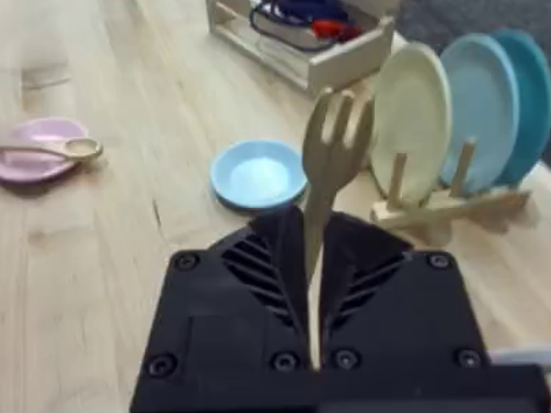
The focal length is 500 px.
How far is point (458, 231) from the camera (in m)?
0.37
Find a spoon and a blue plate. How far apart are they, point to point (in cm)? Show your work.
Spoon: pixel (79, 149), depth ≈ 40.4 cm
Blue plate: pixel (527, 55), depth ≈ 33.0 cm
Offset across the image ≈ 33.5 cm
Depth offset = 40.4 − 33.0 = 7.4 cm
Total distance = √(offset across the image² + depth offset²) = √(33.5² + 7.4²) = 34.3 cm
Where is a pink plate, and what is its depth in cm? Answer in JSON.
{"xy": [17, 166], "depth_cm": 40.4}
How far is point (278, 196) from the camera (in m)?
0.38
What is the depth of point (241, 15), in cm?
54.1
